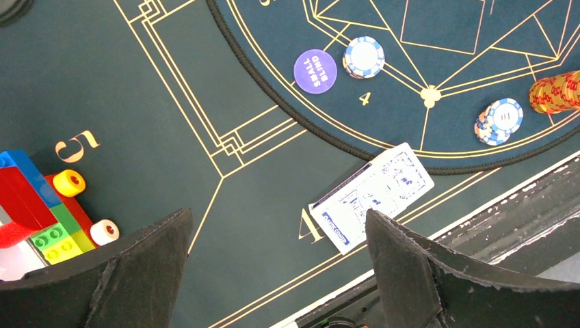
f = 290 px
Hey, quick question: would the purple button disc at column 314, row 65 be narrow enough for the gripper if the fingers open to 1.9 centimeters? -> No.
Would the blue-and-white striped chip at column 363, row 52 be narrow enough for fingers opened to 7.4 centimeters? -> Yes.
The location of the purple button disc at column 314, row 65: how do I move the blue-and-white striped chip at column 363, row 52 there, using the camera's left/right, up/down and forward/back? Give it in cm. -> Left 5 centimeters, down 1 centimeter and forward 1 centimeter.
